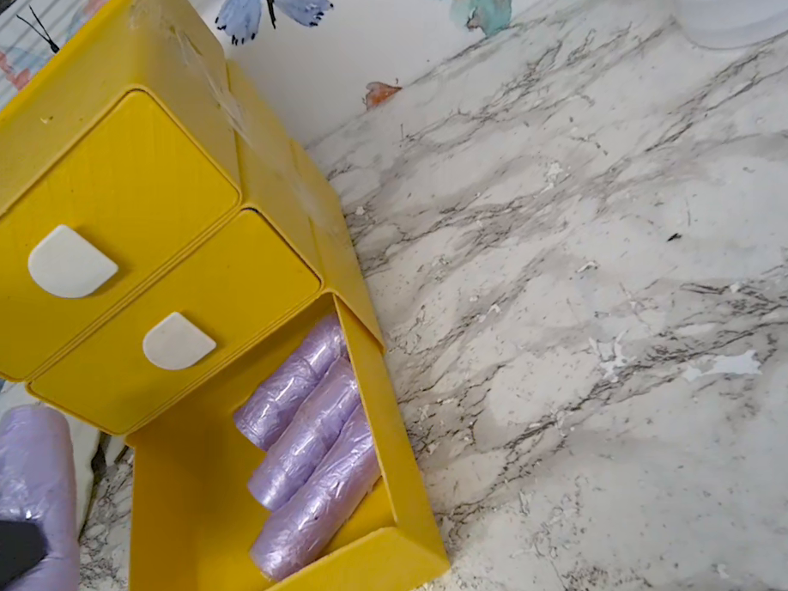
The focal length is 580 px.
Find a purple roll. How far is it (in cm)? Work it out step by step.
Pixel: (308, 520)
Edge pixels: (263, 574), (372, 439)
Size in pixels = √((372 − 263)² + (574 − 439)²) = 174 px
Physical size ≈ 9.6 cm
Distance from the camera = focal length × physical size / size in pixels = 580 × 9.6 / 174 = 32.0 cm
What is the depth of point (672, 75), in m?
0.395
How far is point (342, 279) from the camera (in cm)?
39.6
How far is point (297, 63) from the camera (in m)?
0.571
